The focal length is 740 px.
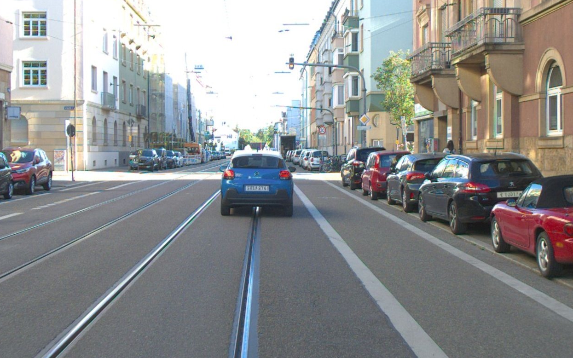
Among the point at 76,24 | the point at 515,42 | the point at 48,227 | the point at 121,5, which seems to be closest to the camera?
the point at 48,227

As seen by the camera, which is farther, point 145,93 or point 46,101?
point 145,93

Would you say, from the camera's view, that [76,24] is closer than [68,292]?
No

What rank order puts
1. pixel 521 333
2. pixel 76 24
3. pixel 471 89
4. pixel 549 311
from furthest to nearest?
pixel 76 24
pixel 471 89
pixel 549 311
pixel 521 333

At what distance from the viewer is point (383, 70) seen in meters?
52.0

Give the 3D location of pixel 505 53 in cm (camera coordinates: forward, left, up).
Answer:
(2152, -636, 347)

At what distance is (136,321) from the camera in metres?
6.73

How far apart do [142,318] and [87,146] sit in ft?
154

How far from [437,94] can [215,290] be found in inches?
868

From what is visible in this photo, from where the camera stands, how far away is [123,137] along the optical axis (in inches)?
2573

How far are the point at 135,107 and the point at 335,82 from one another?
1950 centimetres

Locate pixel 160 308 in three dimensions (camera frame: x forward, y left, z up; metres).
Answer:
(7.19, 1.21, -1.18)

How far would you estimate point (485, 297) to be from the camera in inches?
324

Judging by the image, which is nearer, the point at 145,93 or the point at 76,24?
the point at 76,24

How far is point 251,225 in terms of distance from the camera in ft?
49.1

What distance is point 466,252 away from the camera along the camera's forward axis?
1174 centimetres

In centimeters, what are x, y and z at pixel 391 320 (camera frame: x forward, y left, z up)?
(685, -96, -123)

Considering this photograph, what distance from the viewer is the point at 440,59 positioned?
31.0 metres

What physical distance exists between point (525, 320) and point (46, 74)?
49100 mm

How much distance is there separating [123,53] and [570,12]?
53.6 metres

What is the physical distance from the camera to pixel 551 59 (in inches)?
776

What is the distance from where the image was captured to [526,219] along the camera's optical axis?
10528 mm

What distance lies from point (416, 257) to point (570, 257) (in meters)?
2.41
